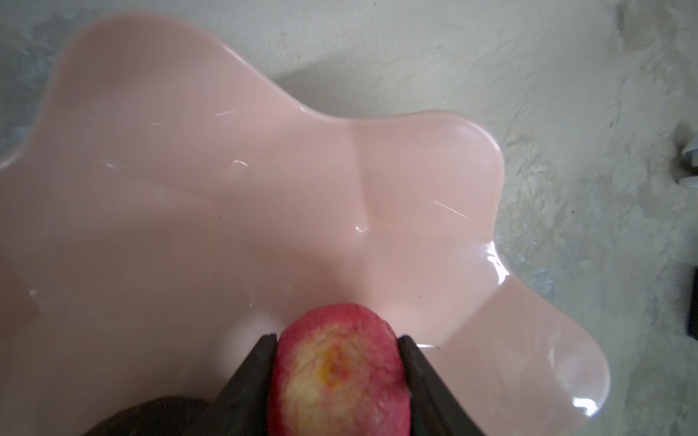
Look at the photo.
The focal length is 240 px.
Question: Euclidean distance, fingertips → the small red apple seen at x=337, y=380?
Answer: 2 cm.

